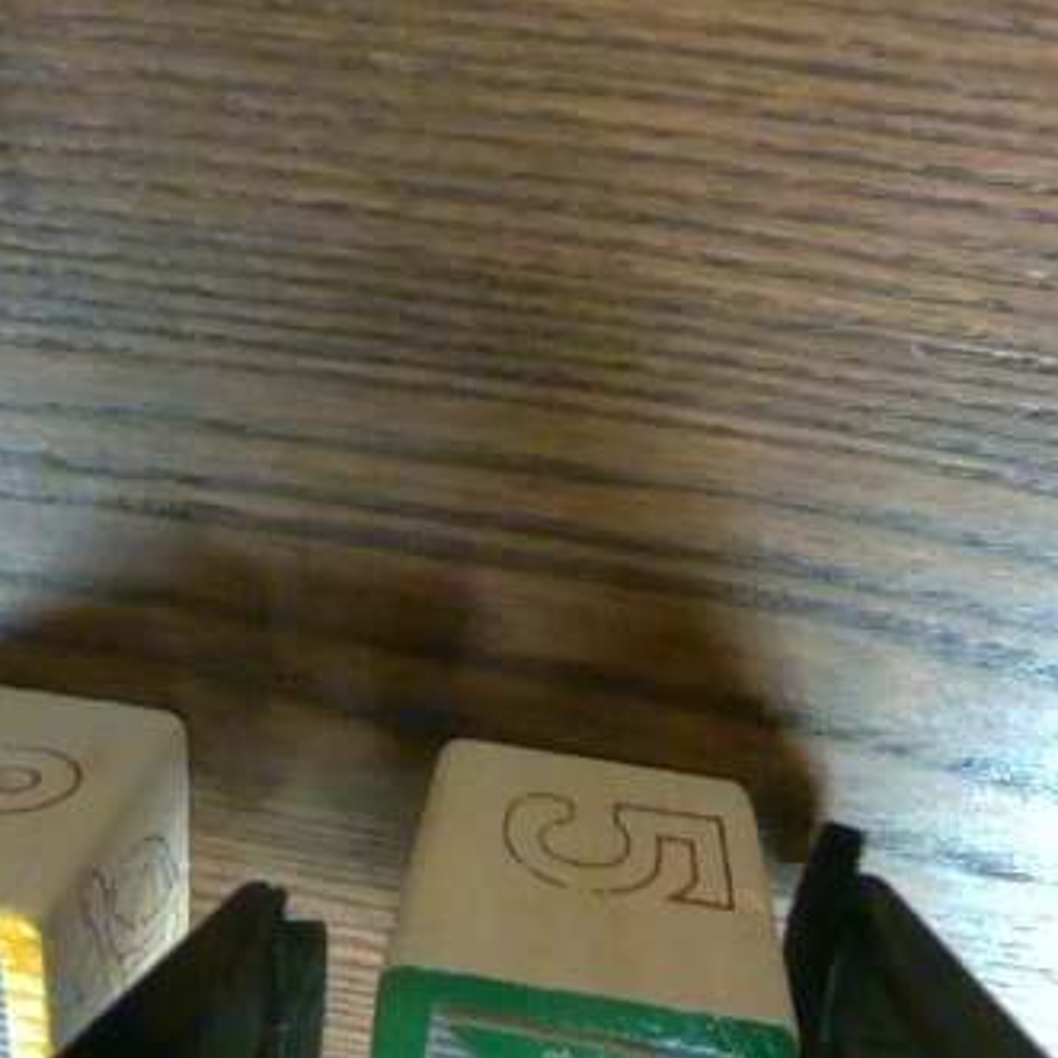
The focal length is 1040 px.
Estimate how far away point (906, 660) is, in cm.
9.4
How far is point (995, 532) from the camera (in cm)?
8.9
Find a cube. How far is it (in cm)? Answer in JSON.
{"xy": [583, 1005], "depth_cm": 7.3}
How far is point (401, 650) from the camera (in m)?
0.098
